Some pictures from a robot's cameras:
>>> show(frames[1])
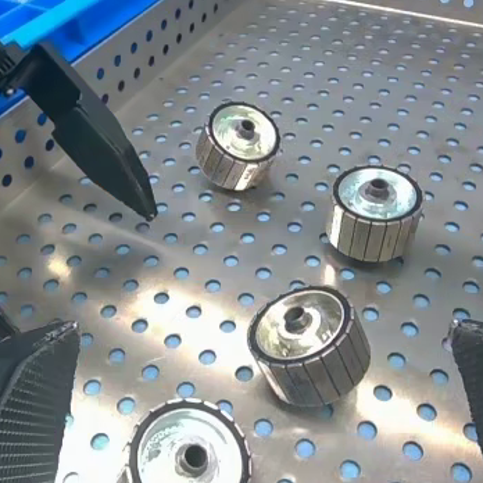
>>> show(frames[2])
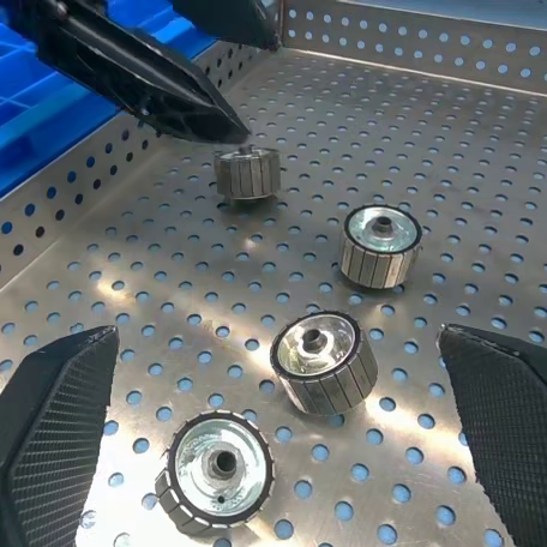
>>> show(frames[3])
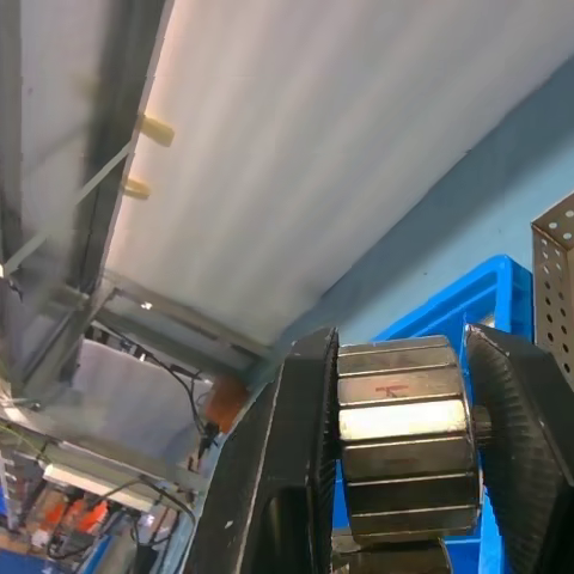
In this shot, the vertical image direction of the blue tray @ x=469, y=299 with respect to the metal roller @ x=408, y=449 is up.
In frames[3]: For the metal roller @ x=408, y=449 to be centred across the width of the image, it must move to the left.
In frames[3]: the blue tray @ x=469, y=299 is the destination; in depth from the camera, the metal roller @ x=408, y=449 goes farther
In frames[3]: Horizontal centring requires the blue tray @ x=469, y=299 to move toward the left.
